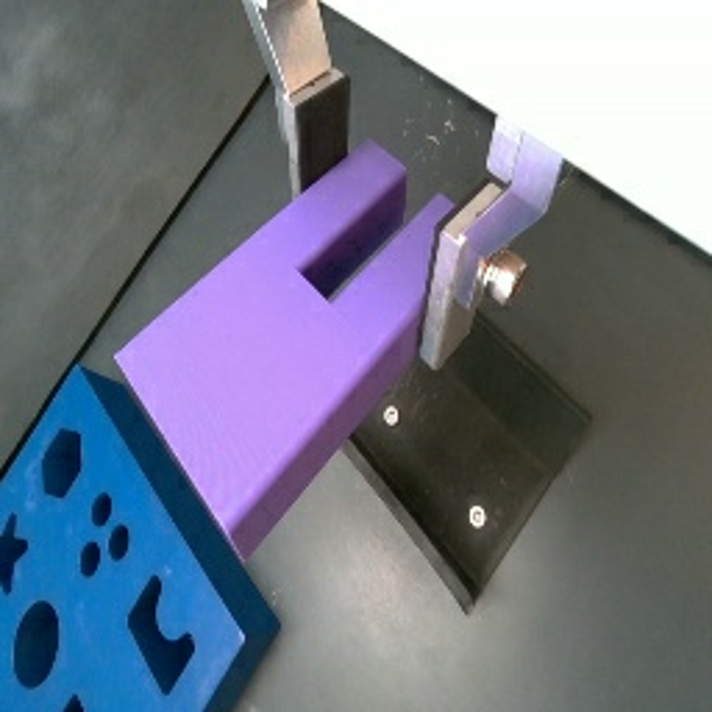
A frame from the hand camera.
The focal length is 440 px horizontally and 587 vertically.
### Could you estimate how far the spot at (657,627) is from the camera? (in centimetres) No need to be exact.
Depth: 24 centimetres.

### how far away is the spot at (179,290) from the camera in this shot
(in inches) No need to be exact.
I'd say 16 inches.

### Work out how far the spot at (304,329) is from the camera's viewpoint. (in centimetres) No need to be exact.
13 centimetres from the camera.

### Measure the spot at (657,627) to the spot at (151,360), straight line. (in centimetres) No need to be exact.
Looks like 28 centimetres.

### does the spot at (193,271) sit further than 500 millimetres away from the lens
No.

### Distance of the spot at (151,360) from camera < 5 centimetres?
No.

